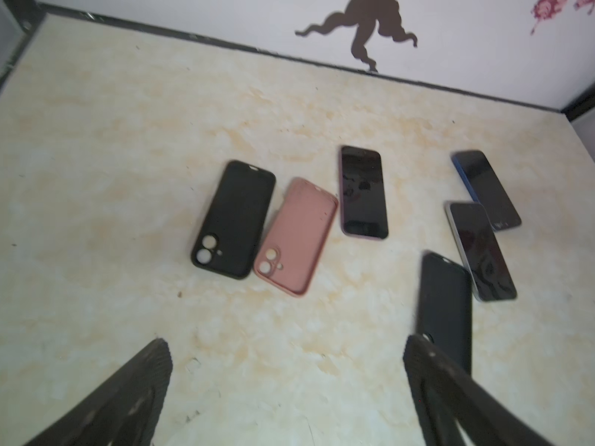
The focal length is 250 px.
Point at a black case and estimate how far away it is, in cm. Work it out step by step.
Location: (233, 220)
Endpoints: (217, 273), (253, 165)
Span in pixels = sqrt((253 - 217)^2 + (273 - 165)^2) = 114 px
Actual span: about 14.9 cm
Distance = focal length * actual span / span in pixels = 250 * 14.9 / 114 = 32.7 cm
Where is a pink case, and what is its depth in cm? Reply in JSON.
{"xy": [295, 236], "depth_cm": 33.8}
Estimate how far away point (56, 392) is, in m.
0.229
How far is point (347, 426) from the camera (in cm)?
26.5
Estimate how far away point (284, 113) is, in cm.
42.3
